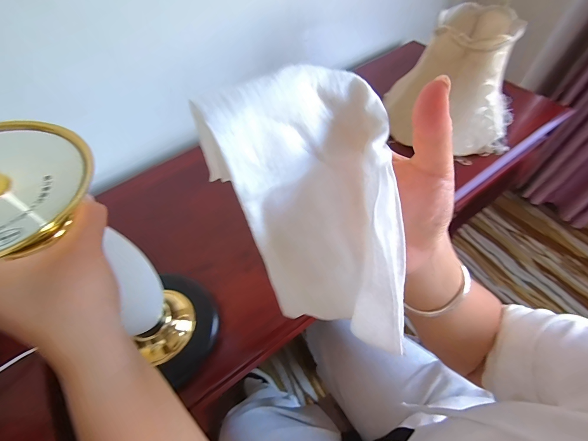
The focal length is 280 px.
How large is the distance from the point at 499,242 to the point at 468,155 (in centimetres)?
91.4

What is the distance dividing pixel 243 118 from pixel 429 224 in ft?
0.449

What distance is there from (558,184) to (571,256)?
328 mm

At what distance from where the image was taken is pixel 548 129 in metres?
0.697

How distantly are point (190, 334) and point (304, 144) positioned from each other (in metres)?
0.393

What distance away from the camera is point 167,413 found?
0.213m

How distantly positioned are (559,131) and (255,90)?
1.516 metres

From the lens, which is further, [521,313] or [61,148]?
[521,313]

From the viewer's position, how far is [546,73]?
103.5 centimetres

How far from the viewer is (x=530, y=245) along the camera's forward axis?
49.91 inches

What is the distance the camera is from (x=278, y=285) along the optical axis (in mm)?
210

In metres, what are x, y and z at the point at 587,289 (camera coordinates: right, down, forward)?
(1.223, 0.285, 1.148)

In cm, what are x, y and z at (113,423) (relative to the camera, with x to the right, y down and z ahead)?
(-11.8, 13.3, 18.2)

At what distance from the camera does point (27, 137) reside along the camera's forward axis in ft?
0.585

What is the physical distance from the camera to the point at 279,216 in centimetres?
16.1

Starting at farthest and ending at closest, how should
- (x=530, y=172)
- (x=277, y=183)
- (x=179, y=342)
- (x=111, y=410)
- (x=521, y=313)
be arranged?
(x=530, y=172) > (x=179, y=342) > (x=521, y=313) > (x=111, y=410) > (x=277, y=183)

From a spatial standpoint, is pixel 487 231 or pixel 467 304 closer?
pixel 467 304

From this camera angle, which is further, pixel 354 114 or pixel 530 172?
pixel 530 172

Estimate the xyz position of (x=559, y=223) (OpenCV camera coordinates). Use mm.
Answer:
(1252, 11, 1303)

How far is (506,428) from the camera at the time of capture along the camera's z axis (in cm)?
20.5

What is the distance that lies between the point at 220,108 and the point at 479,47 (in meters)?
0.557

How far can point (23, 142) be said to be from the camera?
0.578 ft

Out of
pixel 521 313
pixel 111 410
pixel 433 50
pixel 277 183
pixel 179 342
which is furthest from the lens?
pixel 433 50
